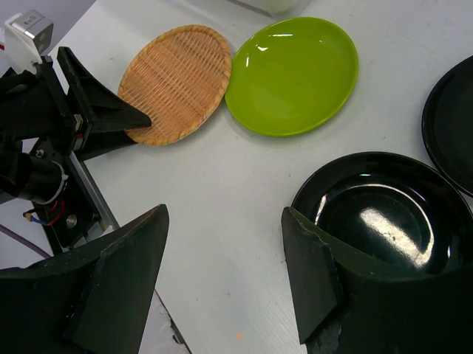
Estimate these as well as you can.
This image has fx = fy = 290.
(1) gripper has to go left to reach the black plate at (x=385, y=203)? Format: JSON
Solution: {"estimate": false}
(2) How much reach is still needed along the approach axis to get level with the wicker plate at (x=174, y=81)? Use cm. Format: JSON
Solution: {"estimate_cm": 27.2}
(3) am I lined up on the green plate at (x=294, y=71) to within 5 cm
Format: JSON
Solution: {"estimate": false}
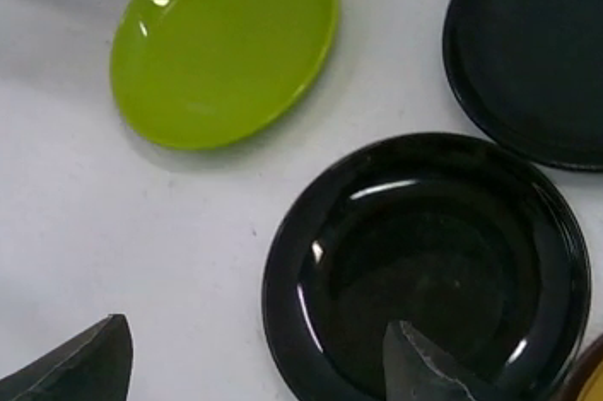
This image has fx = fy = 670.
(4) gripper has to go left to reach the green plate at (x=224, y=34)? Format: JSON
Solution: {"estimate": true}
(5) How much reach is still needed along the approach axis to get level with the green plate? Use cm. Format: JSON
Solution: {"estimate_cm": 28.3}
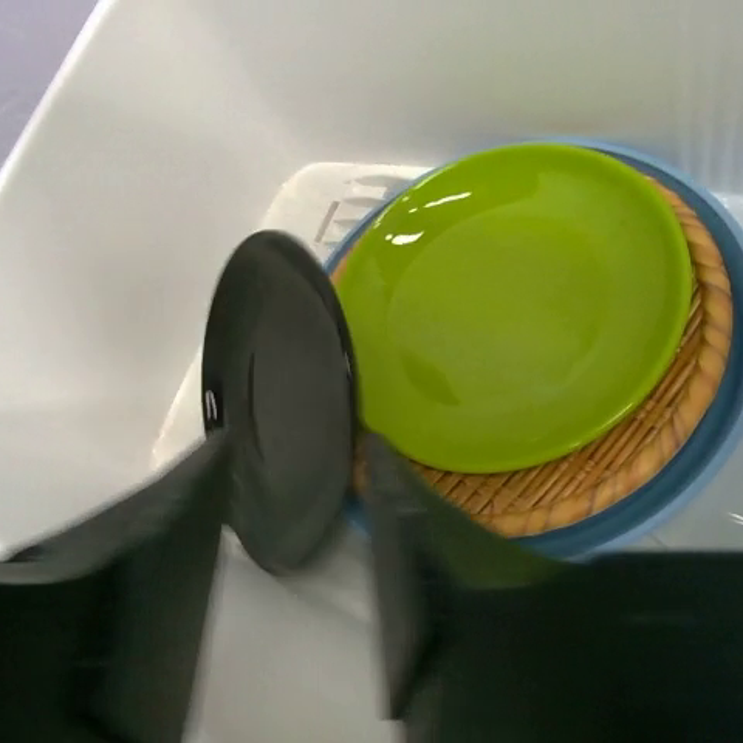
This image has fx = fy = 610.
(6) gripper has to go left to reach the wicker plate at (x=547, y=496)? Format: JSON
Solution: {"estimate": false}
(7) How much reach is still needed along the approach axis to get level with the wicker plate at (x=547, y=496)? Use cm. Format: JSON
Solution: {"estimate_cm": 2.2}
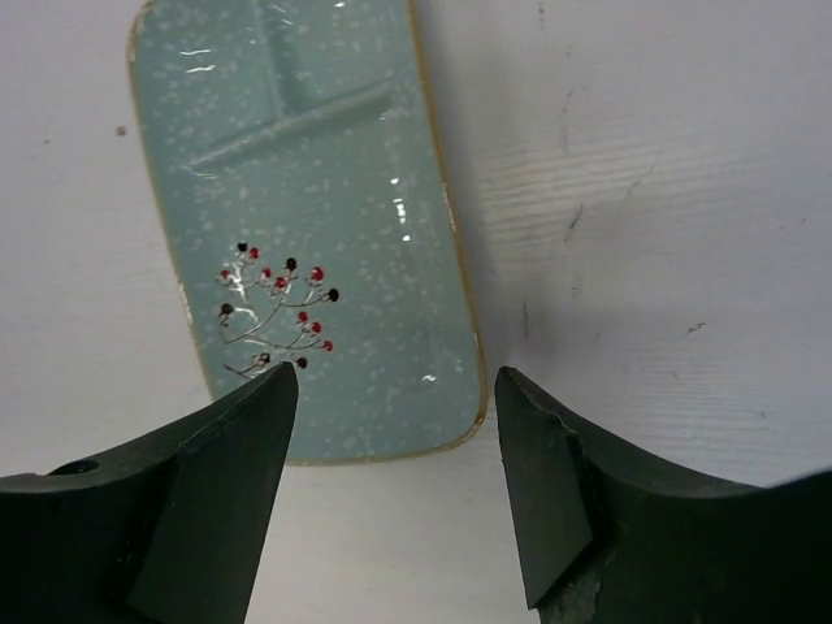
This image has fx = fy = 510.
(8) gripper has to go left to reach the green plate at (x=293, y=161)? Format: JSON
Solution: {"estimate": true}
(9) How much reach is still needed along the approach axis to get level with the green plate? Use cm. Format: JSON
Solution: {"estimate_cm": 11.2}
